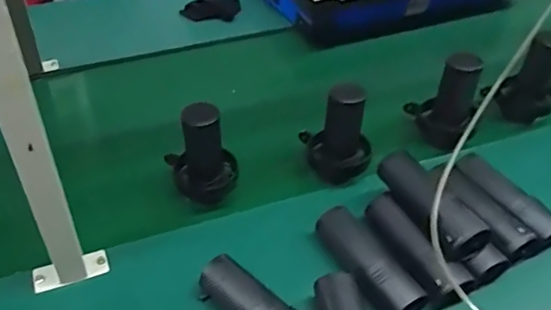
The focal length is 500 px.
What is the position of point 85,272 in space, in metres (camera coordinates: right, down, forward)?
(-0.261, 0.162, 0.660)

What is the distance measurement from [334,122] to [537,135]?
0.412 m

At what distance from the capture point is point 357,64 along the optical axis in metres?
1.198

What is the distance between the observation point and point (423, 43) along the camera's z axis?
130.4cm

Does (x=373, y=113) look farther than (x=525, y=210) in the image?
Yes

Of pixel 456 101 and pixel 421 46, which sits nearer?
pixel 456 101

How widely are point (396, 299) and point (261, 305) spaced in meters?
0.165

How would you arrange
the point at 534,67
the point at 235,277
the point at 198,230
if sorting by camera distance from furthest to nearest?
1. the point at 534,67
2. the point at 198,230
3. the point at 235,277

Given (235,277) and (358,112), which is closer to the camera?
(235,277)

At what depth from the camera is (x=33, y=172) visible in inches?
20.72

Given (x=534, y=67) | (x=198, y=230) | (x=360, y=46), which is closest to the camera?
(x=198, y=230)

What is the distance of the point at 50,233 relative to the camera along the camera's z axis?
1.960 ft

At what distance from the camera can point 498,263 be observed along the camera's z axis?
0.682m

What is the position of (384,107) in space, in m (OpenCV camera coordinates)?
(0.215, -0.095, 1.059)

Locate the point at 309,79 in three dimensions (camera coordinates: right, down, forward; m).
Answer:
(0.066, -0.158, 1.070)

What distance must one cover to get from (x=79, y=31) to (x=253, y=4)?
47.6 cm

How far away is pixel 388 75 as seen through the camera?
120.2cm

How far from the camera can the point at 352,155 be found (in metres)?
0.832

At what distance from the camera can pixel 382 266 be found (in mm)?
651

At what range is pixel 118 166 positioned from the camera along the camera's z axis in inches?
33.95

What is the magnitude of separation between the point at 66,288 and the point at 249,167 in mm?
352

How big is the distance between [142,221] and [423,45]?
2.763 ft

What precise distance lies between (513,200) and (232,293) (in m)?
0.422
